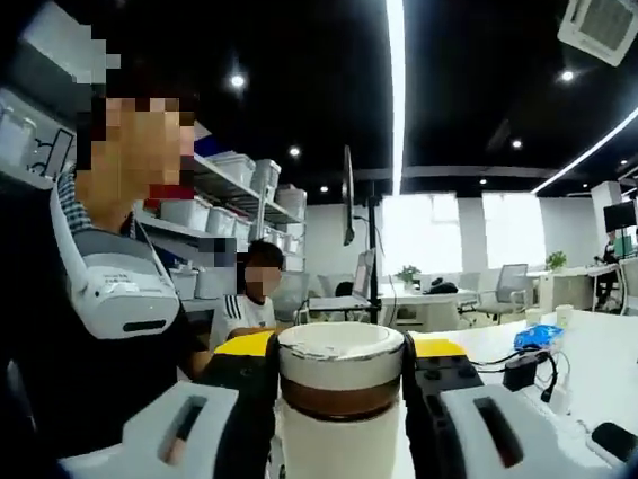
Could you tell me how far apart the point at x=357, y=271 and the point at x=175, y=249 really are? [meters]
Roughly 1.33 metres.
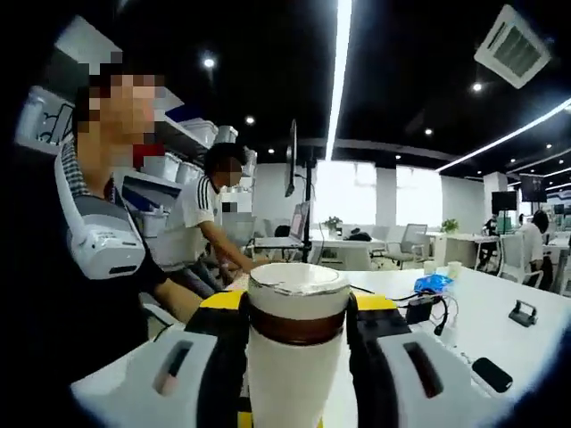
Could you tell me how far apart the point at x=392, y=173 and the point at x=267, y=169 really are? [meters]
Roughly 3.36 metres.
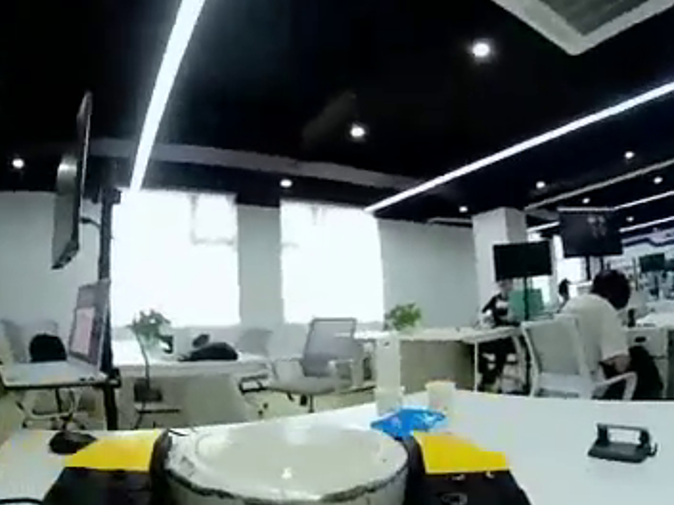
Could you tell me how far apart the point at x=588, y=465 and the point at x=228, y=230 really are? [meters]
Roughly 4.80 metres.
